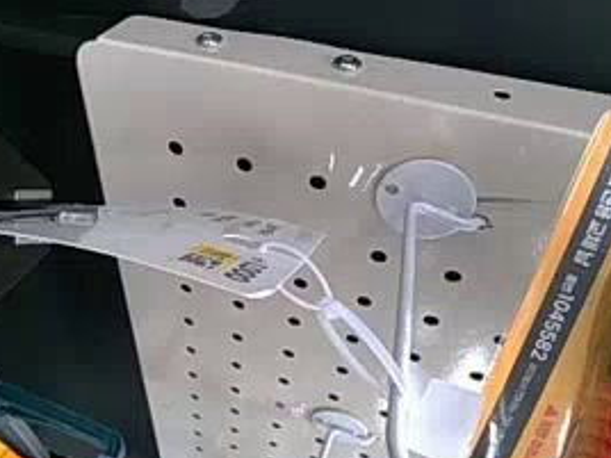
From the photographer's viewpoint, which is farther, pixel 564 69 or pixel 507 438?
pixel 564 69

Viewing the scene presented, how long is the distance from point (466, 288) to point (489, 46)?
91 mm

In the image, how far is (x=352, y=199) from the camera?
0.188m

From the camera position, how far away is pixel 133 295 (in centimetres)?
27.0

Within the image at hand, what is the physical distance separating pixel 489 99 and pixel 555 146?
2.4cm

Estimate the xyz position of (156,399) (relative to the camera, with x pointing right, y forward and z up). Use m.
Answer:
(-0.109, 0.350, -0.124)

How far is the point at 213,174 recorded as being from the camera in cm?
19.7

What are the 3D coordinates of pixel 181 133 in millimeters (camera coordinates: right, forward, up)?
(-49, 187, 37)

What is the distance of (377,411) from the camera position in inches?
11.05

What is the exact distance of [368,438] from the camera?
0.300 meters

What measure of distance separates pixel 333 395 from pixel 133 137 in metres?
0.181

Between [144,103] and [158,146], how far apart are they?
1.9 cm

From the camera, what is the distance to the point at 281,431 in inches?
12.98

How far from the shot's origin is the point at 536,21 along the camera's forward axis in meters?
0.164

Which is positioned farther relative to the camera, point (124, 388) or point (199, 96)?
point (124, 388)

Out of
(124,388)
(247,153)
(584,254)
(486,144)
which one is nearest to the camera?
(584,254)

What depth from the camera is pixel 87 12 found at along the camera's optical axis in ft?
0.641

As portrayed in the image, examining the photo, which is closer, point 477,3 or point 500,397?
point 500,397

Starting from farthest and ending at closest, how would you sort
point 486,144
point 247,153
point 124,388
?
point 124,388 → point 247,153 → point 486,144

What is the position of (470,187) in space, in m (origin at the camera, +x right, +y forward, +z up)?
(0.054, 0.171, 0.014)

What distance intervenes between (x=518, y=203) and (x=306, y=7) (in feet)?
0.327

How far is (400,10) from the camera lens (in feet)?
0.557

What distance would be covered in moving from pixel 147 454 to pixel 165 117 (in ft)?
1.322
